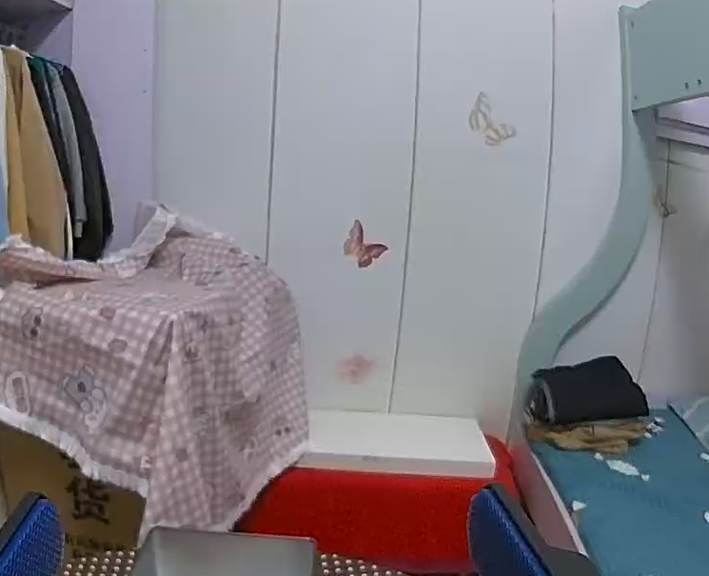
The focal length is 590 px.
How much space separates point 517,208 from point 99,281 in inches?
45.52

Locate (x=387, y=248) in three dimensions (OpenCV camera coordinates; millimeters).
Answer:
(97, -113, 1701)

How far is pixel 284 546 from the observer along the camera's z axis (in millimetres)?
464

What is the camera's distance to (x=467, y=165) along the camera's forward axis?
165.3 cm

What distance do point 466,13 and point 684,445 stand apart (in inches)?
54.41

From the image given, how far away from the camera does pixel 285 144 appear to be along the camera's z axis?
1.653m

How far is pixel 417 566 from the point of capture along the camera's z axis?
1.472 m

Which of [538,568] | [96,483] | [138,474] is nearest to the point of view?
[538,568]

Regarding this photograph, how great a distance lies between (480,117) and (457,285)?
49.2cm

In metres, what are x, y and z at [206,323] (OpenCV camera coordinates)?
(-0.276, 0.064, 1.072)

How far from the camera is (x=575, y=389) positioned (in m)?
1.508

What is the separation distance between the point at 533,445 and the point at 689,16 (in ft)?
3.897

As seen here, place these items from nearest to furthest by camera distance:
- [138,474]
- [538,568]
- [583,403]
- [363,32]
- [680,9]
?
[538,568]
[138,474]
[680,9]
[583,403]
[363,32]

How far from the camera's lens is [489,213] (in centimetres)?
167.6

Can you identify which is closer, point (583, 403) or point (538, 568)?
point (538, 568)

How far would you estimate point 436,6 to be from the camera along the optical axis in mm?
1576

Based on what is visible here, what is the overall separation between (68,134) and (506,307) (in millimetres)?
1320

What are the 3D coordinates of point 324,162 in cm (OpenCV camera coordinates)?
(-7.8, -35.9, 165.9)

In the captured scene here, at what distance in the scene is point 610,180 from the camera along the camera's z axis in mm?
1639

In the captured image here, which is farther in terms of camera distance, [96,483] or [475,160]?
[475,160]

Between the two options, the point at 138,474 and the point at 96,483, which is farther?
the point at 96,483

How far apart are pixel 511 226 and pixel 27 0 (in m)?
1.522

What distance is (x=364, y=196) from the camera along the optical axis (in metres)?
1.676
